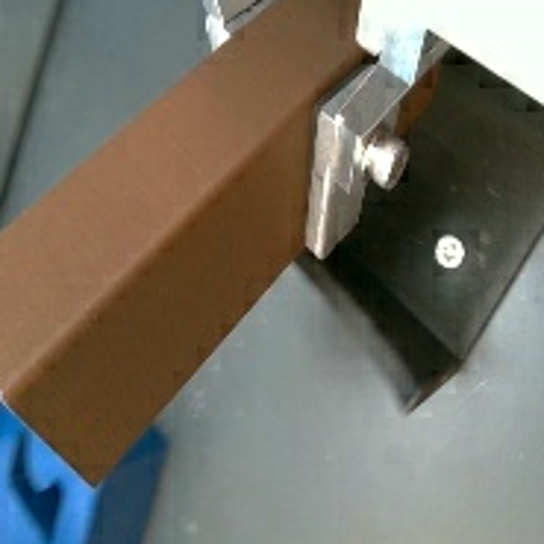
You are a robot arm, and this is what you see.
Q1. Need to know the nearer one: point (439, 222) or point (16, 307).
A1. point (16, 307)

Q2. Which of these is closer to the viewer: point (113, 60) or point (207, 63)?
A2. point (207, 63)

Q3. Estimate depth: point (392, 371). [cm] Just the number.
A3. 14.1

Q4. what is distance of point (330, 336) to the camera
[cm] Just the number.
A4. 22.5

